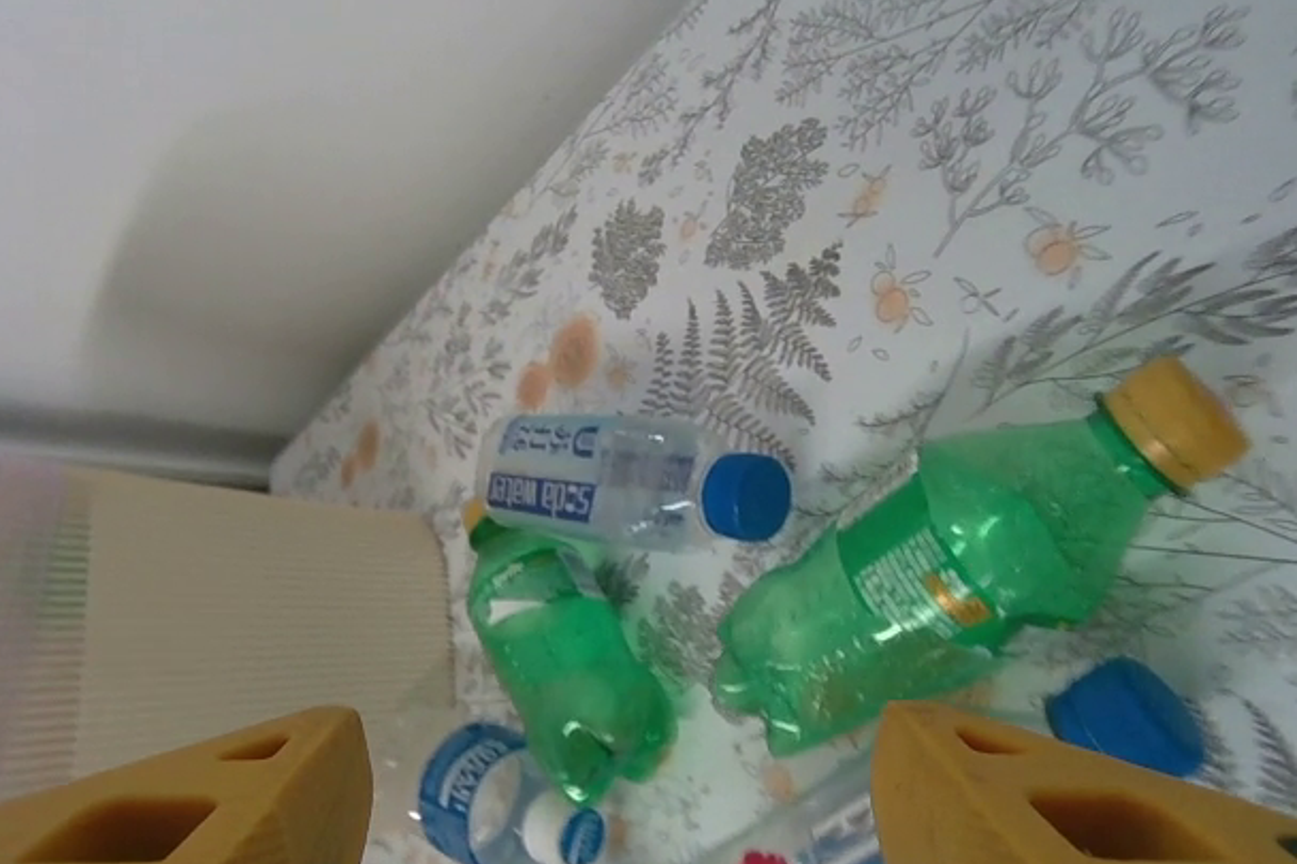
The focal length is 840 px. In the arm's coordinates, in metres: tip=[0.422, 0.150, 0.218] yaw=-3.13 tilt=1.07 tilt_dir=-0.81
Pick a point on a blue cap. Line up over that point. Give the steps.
Blue cap: pixel (1118, 711)
Going straight down, the gripper lands at: (1221, 684)
Error right in the image ≈ -0.010 m
Error up in the image ≈ -0.005 m
Image right, in the arm's axes = (cos(yaw), sin(yaw)) = (cos(-3.13), sin(-3.13)) = (-1.000, -0.012)
Image up, in the arm's axes = (-sin(yaw), cos(yaw)) = (0.012, -1.000)
Move = error right × image right + error up × image up = -0.010 × (-1.000, -0.012) + (-0.005) × (0.012, -1.000) = (0.010, 0.005) m
Target = tip + move = (0.422, 0.150) + (0.010, 0.005) = (0.432, 0.155) m
Length of the move = √(0.010² + 0.005²) = 0.011 m
Lined up to begin with (within 0.02 m)? 0.011 < 0.02, so yes
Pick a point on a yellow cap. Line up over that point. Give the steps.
Yellow cap: pixel (1161, 406)
Going straight down, the gripper lands at: (1221, 684)
Error right in the image ≈ 0.011 m (as if seen from straight overhead; perspective puts the point's pixel left of the landing spot)
Error up in the image ≈ 0.064 m
Image right, in the arm's axes = (cos(yaw), sin(yaw)) = (cos(-3.13), sin(-3.13)) = (-1.000, -0.012)
Image up, in the arm's axes = (-sin(yaw), cos(yaw)) = (0.012, -1.000)
Move = error right × image right + error up × image up = 0.011 × (-1.000, -0.012) + 0.064 × (0.012, -1.000) = (-0.010, -0.064) m
Target = tip + move = (0.422, 0.150) + (-0.010, -0.064) = (0.412, 0.086) m
Length of the move = √((-0.010)² + (-0.064)²) = 0.065 m
Lined up to begin with (within 0.02 m)? 0.065 ≥ 0.02, so no
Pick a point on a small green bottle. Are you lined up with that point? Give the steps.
Small green bottle: pixel (1001, 530)
Going straight down, the gripper lands at: (1221, 684)
Error right in the image ≈ -0.026 m
Error up in the image ≈ 0.038 m
Image right, in the arm's axes = (cos(yaw), sin(yaw)) = (cos(-3.13), sin(-3.13)) = (-1.000, -0.012)
Image up, in the arm's axes = (-sin(yaw), cos(yaw)) = (0.012, -1.000)
Move = error right × image right + error up × image up = -0.026 × (-1.000, -0.012) + 0.038 × (0.012, -1.000) = (0.026, -0.038) m
Target = tip + move = (0.422, 0.150) + (0.026, -0.038) = (0.448, 0.112) m
Length of the move = √(0.026² + (-0.038)²) = 0.046 m
Lined up (within 0.02 m)? 0.046 ≥ 0.02, so no
